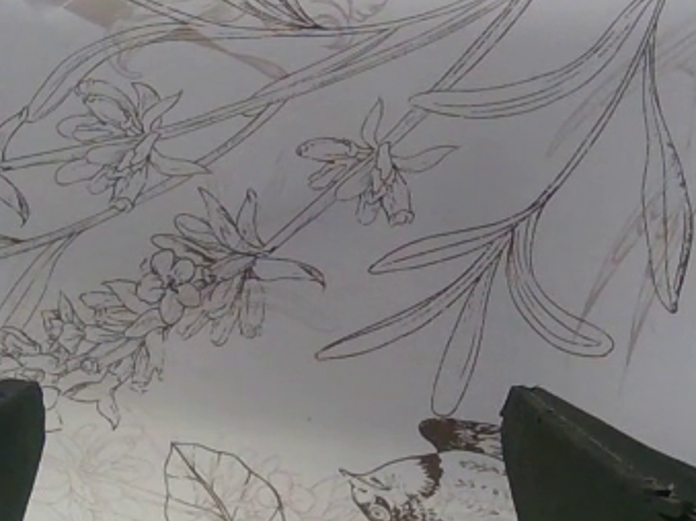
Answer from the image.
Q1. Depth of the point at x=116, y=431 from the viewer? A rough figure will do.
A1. 23 centimetres

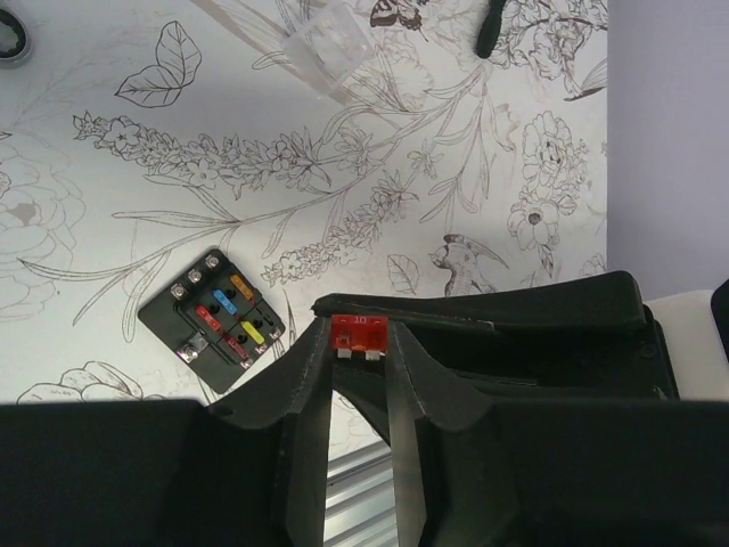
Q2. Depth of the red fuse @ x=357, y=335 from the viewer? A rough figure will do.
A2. 15 centimetres

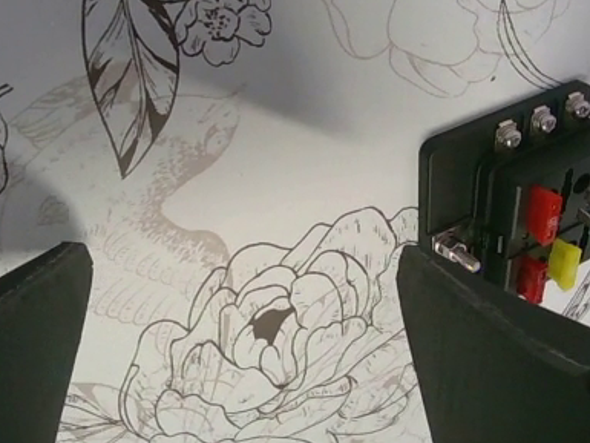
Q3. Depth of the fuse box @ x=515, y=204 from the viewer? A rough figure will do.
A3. 20 centimetres

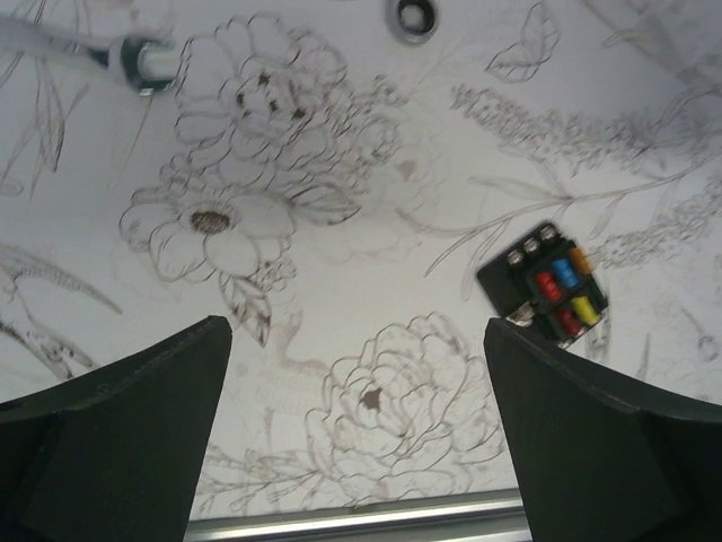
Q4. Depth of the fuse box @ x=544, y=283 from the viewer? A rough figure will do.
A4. 29 centimetres

